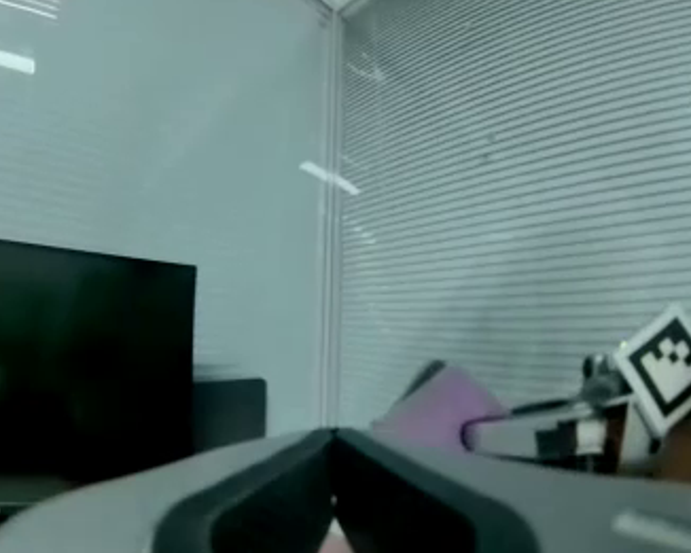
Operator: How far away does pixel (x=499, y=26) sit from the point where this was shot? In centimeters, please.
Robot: 70.1
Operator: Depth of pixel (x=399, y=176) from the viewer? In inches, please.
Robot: 34.4
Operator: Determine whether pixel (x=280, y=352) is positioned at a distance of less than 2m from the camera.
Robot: Yes
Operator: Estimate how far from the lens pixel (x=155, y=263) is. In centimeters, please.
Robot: 46.0
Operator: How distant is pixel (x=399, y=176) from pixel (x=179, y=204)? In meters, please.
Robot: 0.585
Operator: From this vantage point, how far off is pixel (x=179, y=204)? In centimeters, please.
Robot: 67.3
